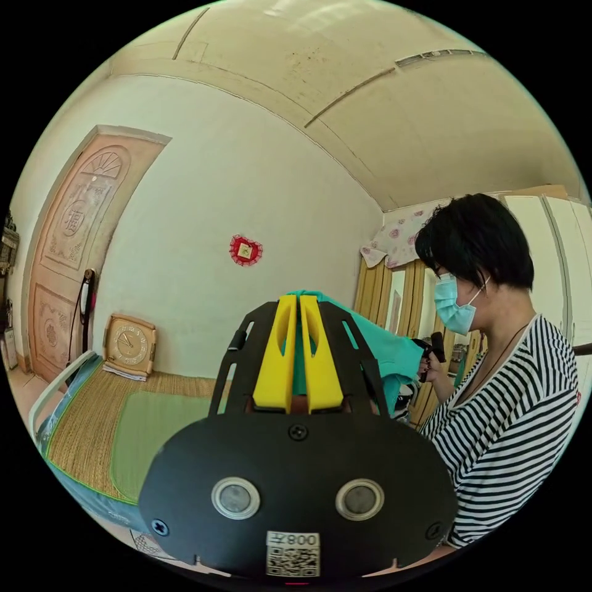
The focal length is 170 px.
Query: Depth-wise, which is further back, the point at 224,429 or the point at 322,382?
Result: That would be the point at 322,382.
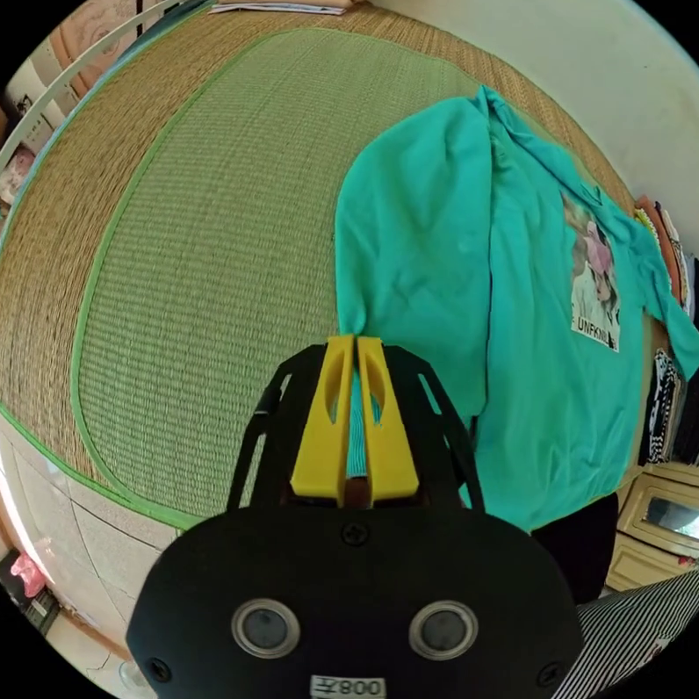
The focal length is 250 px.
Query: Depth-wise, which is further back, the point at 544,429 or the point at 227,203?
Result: That would be the point at 544,429.
